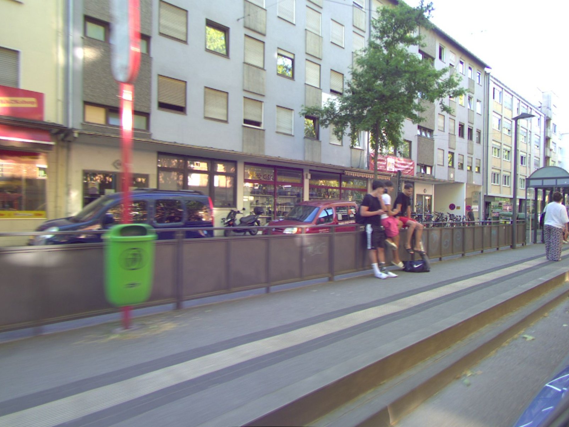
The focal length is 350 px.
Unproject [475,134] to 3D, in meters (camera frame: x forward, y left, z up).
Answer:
(33.57, -17.83, 7.11)

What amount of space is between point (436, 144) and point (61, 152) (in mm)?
26119

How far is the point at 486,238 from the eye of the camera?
36.0 feet

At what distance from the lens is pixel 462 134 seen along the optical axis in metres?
31.7

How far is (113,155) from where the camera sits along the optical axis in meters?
12.3

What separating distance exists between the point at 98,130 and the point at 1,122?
7.99 ft

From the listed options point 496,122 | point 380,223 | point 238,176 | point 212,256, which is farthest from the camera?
point 496,122

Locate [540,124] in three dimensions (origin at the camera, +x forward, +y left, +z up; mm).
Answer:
(47891, -33993, 11345)

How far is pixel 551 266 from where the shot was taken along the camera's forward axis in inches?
302

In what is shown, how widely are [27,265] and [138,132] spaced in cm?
1055

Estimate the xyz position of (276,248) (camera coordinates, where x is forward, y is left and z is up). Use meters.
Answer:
(5.28, 0.12, -0.50)

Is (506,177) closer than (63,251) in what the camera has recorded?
No

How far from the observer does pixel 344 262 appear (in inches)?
251

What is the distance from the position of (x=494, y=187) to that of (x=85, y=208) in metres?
39.0

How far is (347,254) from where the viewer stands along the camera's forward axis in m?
6.46

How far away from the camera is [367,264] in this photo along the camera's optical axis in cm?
687

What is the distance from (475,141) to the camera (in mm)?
33377

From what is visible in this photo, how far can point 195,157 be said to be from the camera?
1498 centimetres

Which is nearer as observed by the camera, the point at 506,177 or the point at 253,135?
the point at 253,135

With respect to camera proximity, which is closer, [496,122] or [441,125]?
[441,125]

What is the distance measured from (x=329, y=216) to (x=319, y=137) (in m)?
7.40

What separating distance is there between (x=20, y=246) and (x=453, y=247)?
9.40 m

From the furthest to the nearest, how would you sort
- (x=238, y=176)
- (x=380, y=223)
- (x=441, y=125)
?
(x=441, y=125) > (x=238, y=176) > (x=380, y=223)
